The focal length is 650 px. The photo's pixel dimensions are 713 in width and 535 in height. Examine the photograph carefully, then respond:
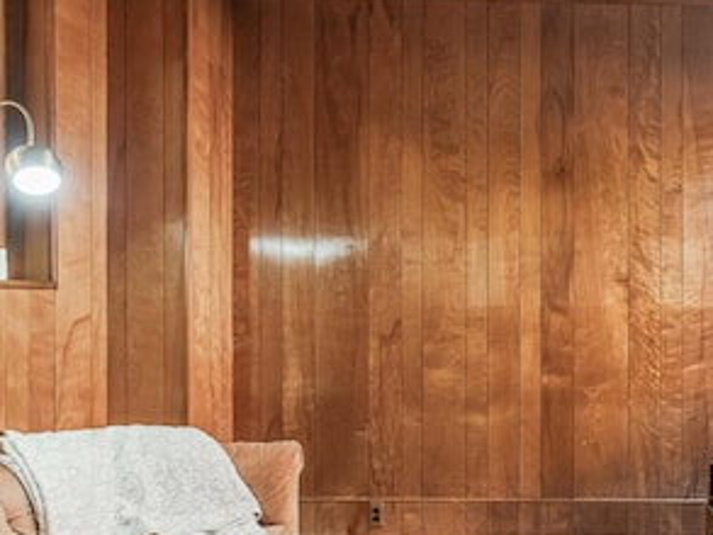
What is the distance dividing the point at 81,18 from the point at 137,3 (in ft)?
0.76

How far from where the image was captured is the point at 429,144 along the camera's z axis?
3.12 metres

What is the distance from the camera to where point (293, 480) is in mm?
2468

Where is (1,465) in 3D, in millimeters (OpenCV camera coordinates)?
(-1038, 618, 2266)

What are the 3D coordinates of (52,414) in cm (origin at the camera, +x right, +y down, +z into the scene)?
(-104, 54, 264)

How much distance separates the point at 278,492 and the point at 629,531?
1654 millimetres

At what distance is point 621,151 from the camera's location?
115 inches

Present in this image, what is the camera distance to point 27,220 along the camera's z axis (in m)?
2.70

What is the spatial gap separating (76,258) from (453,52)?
1.82 meters

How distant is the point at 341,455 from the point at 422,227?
1153mm

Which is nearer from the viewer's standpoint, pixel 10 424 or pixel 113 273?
pixel 10 424

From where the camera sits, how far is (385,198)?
3147 millimetres

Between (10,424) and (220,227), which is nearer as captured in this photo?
(10,424)

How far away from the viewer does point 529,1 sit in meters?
3.04

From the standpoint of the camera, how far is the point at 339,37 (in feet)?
10.6

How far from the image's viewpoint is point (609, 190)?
2921 millimetres

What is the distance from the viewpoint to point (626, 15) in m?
2.94

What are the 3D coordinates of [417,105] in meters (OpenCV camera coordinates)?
(0.32, -0.76, 3.13)

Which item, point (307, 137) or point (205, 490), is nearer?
point (205, 490)

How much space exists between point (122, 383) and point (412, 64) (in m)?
1.88

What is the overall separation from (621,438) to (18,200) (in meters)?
2.65
